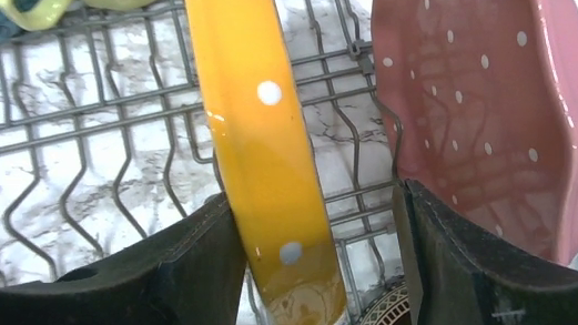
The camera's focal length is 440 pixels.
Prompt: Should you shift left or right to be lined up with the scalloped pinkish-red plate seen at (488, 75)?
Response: right

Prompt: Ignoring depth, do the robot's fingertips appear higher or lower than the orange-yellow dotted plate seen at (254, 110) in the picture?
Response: lower

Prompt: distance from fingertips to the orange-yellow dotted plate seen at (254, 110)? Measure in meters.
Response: 0.045

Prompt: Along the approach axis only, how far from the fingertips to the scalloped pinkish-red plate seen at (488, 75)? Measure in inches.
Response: 2.5

